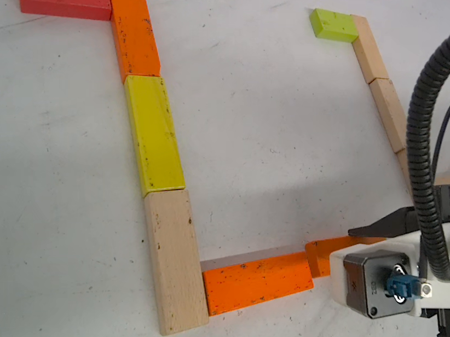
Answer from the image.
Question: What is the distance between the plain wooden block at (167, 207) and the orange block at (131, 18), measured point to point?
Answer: 0.15 m

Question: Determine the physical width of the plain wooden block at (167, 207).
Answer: 0.03 m

